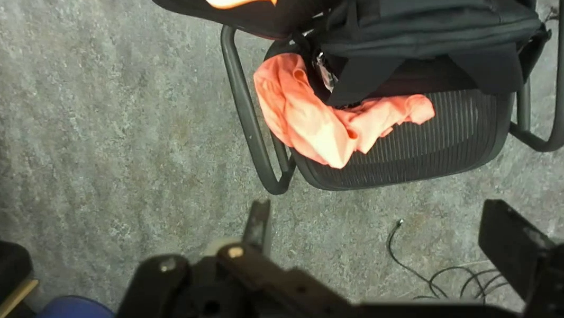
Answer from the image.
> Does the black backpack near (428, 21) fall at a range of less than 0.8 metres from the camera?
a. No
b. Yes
b.
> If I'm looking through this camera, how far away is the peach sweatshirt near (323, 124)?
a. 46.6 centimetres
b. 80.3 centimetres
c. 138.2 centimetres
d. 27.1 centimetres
b.
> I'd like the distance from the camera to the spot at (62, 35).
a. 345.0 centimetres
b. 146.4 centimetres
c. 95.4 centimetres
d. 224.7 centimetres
b.
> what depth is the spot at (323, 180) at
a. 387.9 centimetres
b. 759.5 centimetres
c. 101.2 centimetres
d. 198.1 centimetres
c.
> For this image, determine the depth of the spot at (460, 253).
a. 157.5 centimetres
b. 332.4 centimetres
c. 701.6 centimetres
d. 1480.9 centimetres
a.
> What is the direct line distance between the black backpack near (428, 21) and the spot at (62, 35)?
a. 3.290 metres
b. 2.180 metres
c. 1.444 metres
c.
